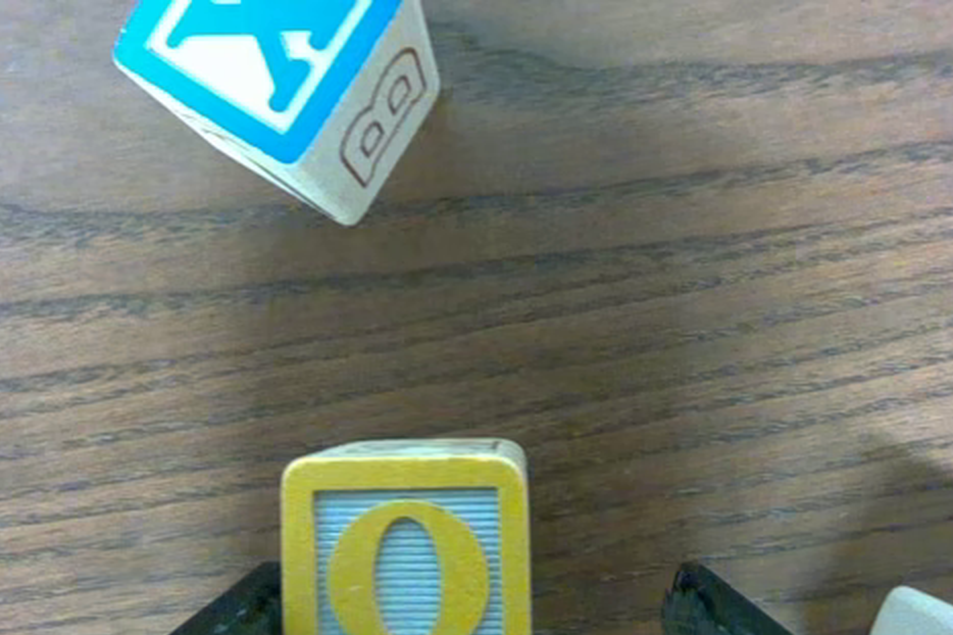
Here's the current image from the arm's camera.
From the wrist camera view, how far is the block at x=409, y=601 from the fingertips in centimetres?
The separation between the fingertips and the block at x=409, y=601 measures 1.9 cm.

